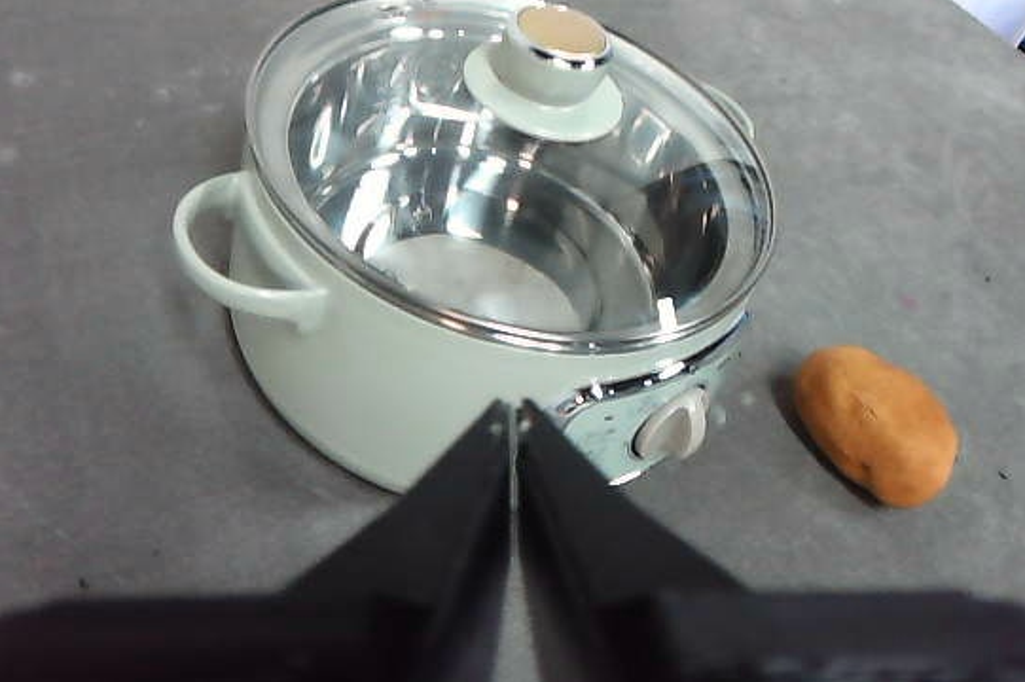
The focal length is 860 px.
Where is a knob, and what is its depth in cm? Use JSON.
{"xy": [673, 432], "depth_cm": 35.5}
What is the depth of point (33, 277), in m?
0.440
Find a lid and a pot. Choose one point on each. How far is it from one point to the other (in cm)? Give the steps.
Lid: pixel (491, 160), depth ~ 48.6 cm
Pot: pixel (487, 205), depth ~ 50.3 cm
Gap in the image plane ~ 2.5 cm
Depth gap = 50.3 - 48.6 = 1.7 cm
Distance = sqrt(gap in the image plane**2 + depth gap**2) = sqrt(2.5**2 + 1.7**2) = 3.0 cm
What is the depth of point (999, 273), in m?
0.643
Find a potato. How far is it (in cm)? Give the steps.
Pixel: (866, 410)
Edges: (835, 463), (918, 380)
Span in pixels = sqrt((918 - 835)**2 + (463 - 380)**2) = 117 px
Real span ~ 6.5 cm
Depth = focal length * real span / span in pixels = 860 * 6.5 / 117 = 47.8 cm
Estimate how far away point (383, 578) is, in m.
0.081
